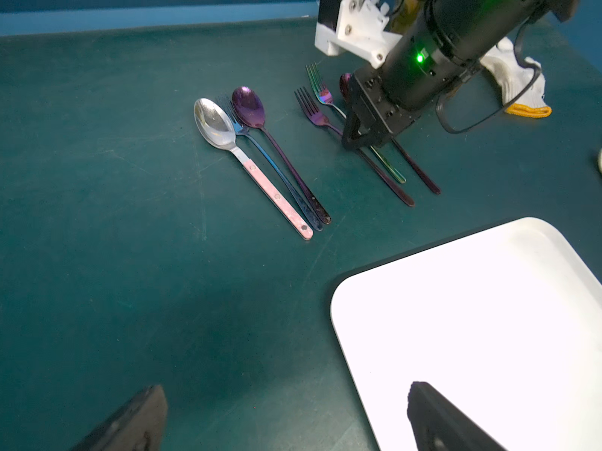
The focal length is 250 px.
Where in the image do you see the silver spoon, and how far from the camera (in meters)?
(213,123), 0.308 meters

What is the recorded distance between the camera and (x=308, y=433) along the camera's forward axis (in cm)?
20.0

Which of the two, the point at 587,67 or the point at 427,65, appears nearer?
the point at 427,65

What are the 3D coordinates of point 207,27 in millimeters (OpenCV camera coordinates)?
(-150, -295, 413)

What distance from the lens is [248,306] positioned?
23.6 centimetres

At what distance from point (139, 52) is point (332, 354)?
453 millimetres

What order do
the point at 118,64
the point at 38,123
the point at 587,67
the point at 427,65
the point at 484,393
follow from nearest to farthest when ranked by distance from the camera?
the point at 427,65 < the point at 484,393 < the point at 38,123 < the point at 118,64 < the point at 587,67

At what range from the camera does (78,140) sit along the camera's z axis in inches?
11.26

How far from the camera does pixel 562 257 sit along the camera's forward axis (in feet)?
1.042

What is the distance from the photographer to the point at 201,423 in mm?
190

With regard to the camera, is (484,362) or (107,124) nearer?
(484,362)

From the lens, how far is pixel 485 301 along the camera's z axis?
0.276 metres

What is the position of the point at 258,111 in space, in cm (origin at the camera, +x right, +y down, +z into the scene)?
(-5.6, -13.6, 33.1)

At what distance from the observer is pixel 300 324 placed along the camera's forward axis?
23.6 centimetres

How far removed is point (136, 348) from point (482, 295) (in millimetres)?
345

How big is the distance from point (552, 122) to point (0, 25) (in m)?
0.808

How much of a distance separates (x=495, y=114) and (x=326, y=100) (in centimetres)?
27.0

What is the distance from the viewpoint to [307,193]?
0.296 meters

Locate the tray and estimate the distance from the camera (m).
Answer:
(478,312), 0.270 m
